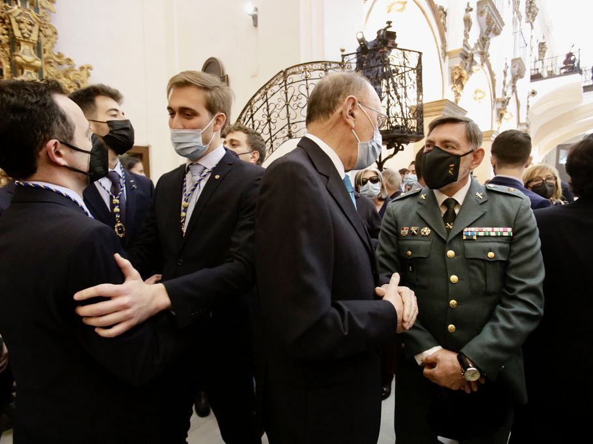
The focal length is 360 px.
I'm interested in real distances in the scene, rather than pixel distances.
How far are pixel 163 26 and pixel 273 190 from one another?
24.3 ft

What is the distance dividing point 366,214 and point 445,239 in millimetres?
1368

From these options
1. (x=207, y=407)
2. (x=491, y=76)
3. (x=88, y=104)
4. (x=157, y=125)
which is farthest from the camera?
(x=491, y=76)

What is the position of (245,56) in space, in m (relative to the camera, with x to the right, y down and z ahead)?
(-0.94, -3.09, 6.76)

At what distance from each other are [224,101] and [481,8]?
12544 millimetres

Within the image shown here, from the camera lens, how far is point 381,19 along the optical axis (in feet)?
28.0

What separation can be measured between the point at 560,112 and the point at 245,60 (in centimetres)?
2057

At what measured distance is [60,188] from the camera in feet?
3.63

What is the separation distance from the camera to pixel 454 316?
161cm

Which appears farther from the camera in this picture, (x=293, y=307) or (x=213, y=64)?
(x=213, y=64)

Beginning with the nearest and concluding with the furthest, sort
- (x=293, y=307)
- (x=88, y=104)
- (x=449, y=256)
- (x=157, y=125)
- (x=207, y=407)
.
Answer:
(x=293, y=307) → (x=449, y=256) → (x=88, y=104) → (x=207, y=407) → (x=157, y=125)

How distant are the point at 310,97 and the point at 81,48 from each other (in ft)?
19.7

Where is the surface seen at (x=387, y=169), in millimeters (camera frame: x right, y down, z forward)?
(1221, -697, 4848)

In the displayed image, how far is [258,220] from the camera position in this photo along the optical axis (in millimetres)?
1169

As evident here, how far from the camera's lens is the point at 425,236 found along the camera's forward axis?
5.66ft

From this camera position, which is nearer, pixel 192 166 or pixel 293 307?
pixel 293 307

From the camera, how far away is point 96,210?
1.99 m

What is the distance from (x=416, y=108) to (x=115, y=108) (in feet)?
15.5

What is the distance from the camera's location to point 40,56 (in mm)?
5222

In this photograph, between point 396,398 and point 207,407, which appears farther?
point 207,407

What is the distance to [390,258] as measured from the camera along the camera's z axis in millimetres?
1830

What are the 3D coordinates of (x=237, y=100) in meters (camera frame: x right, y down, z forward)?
(-1.12, -2.32, 6.92)

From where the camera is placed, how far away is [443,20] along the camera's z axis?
28.7ft
